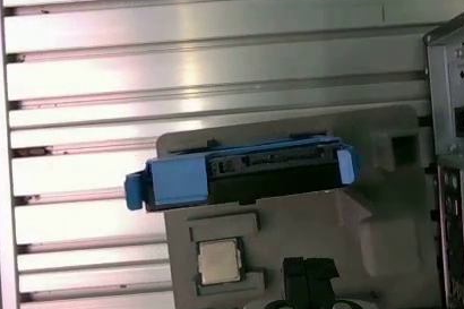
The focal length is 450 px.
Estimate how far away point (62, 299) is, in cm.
37.2
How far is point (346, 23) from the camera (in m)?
0.385
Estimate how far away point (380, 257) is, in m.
0.231
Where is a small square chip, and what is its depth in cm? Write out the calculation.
Location: (217, 263)
Endpoints: (217, 240), (221, 283)
Apparent span = sqrt((221 - 217)**2 + (283 - 240)**2) = 43 px
True span ~ 3.4 cm
Distance from the camera = focal length * true span / apparent span = 450 * 3.4 / 43 = 35.6 cm
